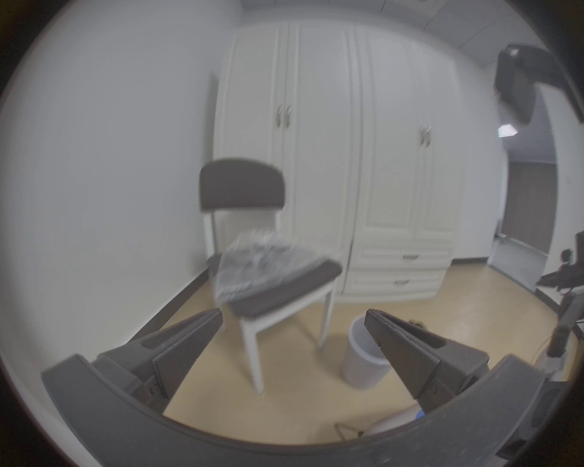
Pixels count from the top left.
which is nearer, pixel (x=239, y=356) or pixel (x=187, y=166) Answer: Pixel (x=239, y=356)
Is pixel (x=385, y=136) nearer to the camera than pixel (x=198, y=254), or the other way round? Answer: Pixel (x=385, y=136)
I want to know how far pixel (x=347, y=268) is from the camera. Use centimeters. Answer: Approx. 88.2 centimeters
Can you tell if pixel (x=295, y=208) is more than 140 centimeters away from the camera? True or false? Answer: False
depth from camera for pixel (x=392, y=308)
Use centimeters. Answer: Approx. 86.5 centimeters
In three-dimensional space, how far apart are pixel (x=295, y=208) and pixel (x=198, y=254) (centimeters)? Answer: Approx. 78.5 centimeters
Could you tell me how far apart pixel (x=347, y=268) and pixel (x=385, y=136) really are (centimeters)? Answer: Approx. 76.1 centimeters
